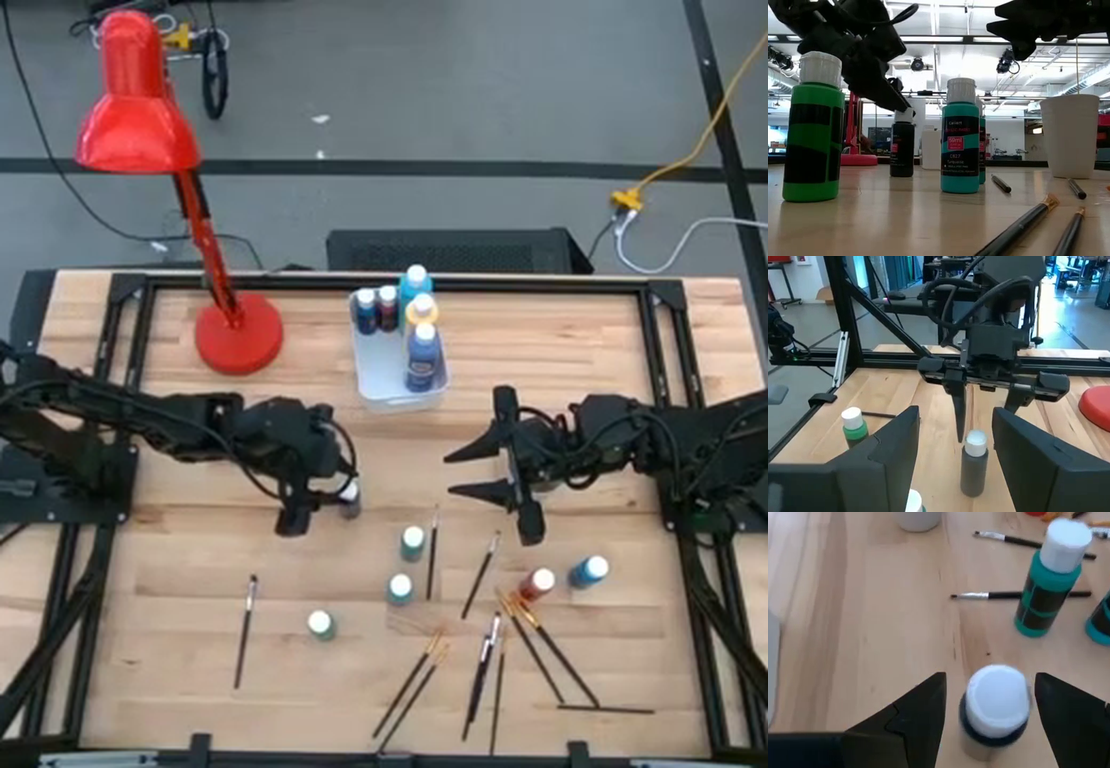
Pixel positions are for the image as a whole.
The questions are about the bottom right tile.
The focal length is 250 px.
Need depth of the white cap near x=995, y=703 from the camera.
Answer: 10.5 centimeters
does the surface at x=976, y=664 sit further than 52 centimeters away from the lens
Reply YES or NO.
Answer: NO
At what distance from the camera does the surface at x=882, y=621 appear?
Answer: 24.0 centimeters
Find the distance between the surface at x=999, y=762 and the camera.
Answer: 17.1 centimeters
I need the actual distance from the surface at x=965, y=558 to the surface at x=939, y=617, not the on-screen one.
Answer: 8.3 centimeters
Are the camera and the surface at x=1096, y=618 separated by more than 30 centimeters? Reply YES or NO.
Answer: NO
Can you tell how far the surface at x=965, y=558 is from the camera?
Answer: 27.4 centimeters
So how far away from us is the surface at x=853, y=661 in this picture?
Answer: 22.2 centimeters
